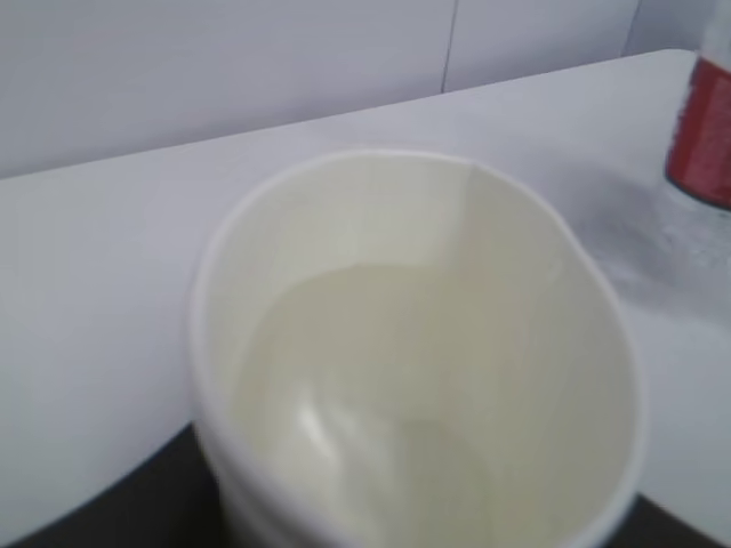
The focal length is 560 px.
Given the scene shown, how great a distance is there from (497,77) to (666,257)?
26.8 cm

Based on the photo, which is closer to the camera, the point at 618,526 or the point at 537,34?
the point at 618,526

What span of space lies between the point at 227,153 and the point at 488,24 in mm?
255

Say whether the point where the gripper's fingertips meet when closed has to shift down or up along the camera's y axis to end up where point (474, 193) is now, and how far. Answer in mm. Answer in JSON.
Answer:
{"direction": "up", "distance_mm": 45}

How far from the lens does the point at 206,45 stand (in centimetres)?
32.3

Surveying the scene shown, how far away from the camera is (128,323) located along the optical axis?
213mm

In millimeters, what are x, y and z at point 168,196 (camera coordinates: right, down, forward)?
(-101, -30, 290)

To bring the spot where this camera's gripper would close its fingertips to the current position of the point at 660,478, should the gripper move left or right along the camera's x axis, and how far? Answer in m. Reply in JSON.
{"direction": "right", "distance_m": 0.092}

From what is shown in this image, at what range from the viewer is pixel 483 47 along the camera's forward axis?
47.1cm

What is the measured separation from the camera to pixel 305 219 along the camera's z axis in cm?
11.5

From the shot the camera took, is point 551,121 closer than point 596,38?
Yes

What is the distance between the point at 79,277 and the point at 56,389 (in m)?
0.060

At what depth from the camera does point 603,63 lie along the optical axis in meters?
0.582

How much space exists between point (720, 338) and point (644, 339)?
37 mm

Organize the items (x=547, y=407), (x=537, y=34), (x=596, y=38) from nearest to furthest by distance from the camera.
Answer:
(x=547, y=407) < (x=537, y=34) < (x=596, y=38)

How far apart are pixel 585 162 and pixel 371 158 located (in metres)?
0.305

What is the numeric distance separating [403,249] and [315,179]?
0.093 feet

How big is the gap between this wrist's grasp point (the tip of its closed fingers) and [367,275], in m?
0.029

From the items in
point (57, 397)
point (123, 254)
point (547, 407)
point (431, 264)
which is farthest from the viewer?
point (123, 254)

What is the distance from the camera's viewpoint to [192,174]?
0.311 metres

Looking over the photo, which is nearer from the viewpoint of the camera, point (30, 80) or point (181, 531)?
point (181, 531)

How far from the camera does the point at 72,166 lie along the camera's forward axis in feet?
1.000

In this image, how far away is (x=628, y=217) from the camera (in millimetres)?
324

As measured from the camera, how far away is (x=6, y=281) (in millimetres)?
225

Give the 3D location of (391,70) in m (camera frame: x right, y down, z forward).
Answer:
(0.019, -0.139, 0.422)

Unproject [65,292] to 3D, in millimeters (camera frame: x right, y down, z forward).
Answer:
(-118, 15, 224)

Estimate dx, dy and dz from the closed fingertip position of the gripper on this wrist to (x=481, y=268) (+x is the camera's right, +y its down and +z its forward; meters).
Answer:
(0.024, -0.029, 0.005)
